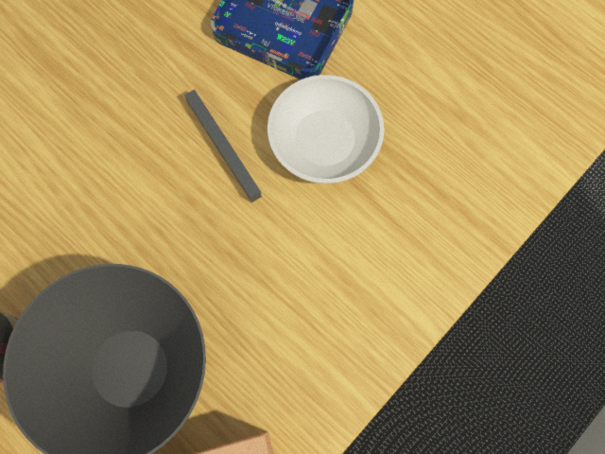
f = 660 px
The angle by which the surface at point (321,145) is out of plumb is 90 deg.
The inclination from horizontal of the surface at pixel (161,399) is 58 deg.
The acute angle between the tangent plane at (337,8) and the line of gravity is 90 deg.
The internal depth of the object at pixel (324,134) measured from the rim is 0.7 inches.
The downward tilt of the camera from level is 74 deg.
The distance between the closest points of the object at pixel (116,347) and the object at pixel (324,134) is 4.9 inches.
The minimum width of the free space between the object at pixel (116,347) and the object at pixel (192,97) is 3.9 inches.
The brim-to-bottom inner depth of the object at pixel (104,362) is 2.4 inches.
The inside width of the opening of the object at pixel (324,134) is 3.2 inches.
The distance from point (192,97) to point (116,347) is 7.7 inches.
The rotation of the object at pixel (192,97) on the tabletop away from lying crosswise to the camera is 58 deg.
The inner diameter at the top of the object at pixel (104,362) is 4.7 inches.
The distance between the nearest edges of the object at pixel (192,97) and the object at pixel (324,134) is 0.9 inches.
